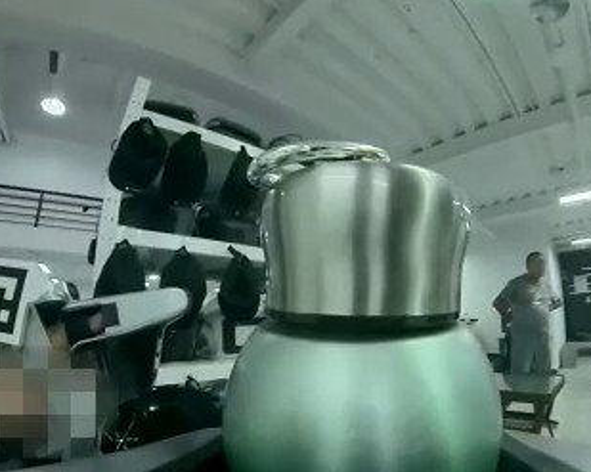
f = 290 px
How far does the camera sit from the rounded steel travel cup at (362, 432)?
4.5 cm.
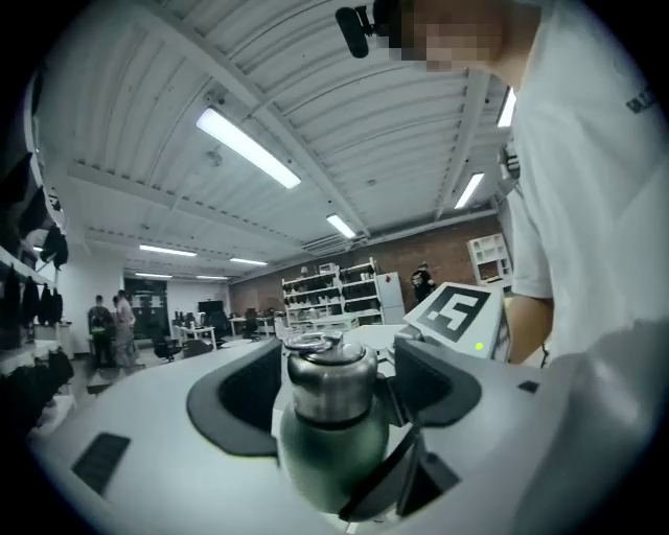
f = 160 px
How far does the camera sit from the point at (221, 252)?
388.5 cm.
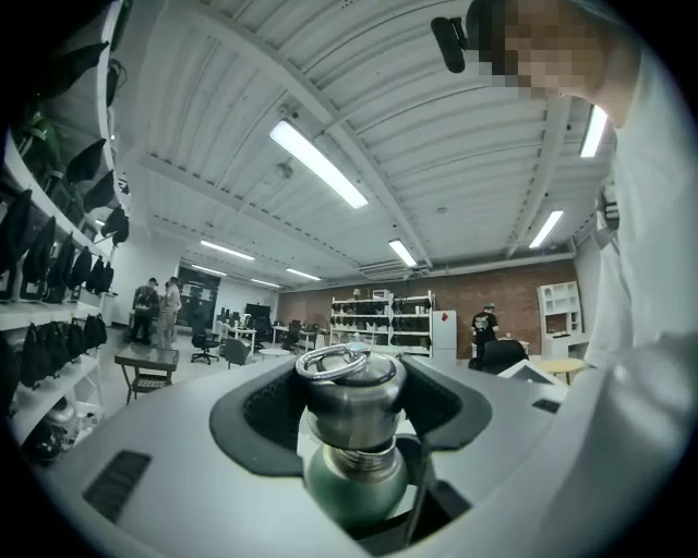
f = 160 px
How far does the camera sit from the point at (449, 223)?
254.3 cm.
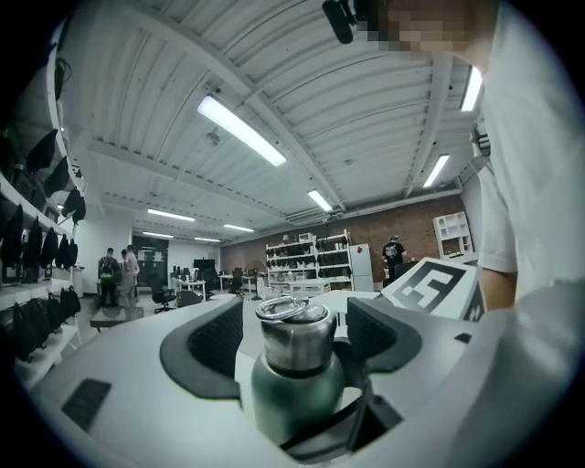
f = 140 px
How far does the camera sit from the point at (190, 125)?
123.6 cm.
